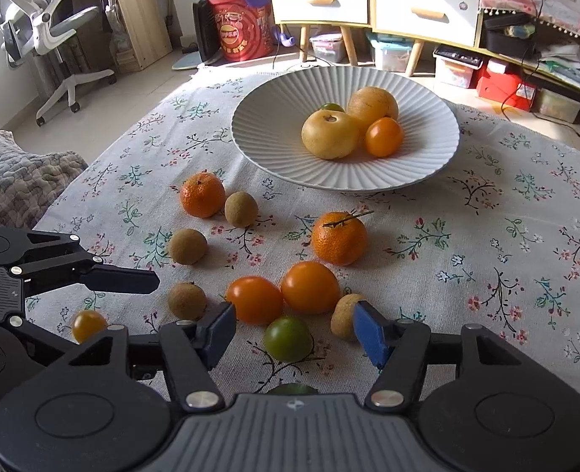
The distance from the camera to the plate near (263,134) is 27.4 cm.
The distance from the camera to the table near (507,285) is 17.9 cm.
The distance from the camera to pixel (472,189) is 23.6 cm.
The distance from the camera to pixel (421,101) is 27.8 cm.
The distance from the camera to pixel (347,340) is 17.6 cm.
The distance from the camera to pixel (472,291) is 18.2 cm.
